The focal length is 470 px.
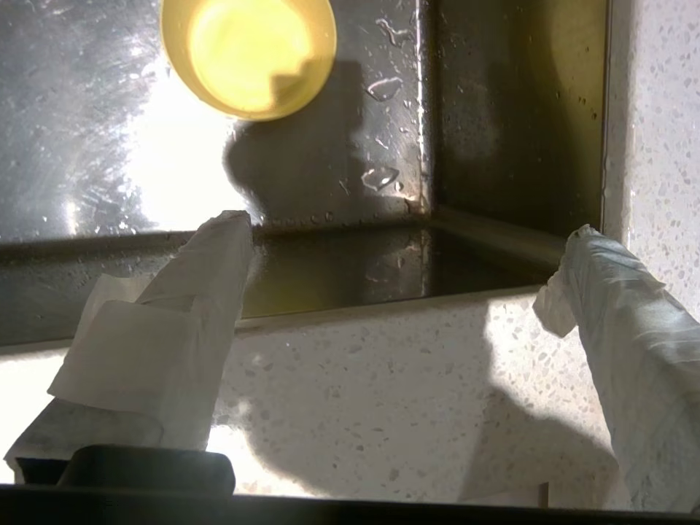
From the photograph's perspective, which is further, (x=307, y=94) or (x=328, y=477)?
(x=307, y=94)

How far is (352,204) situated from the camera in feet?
1.332

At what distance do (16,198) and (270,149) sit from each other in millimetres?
196

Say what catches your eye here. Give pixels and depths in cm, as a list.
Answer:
- yellow-green bowl (249,55): 36.9 cm

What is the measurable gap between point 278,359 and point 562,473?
159mm

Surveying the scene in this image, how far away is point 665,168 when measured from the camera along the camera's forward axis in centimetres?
21.9

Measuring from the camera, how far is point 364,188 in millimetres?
406

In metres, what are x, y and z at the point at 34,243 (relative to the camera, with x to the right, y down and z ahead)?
(-0.243, -0.015, 0.365)

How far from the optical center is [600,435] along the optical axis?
0.235m

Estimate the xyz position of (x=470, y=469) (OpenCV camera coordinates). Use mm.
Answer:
(58, 100, 223)

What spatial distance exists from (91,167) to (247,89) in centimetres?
13.6

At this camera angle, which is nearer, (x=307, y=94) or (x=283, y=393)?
(x=283, y=393)

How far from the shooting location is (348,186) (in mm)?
404

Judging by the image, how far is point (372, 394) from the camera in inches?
8.12

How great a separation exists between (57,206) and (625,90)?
39.0 centimetres

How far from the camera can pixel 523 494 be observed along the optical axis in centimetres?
23.1

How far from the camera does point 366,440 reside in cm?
20.9

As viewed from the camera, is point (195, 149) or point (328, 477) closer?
point (328, 477)
